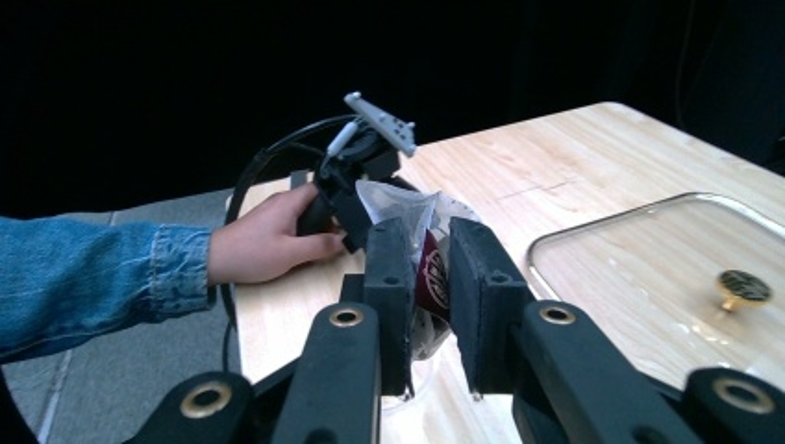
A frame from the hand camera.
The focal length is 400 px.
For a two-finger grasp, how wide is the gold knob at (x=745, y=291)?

About 34 mm

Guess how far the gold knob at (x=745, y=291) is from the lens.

About 297 mm

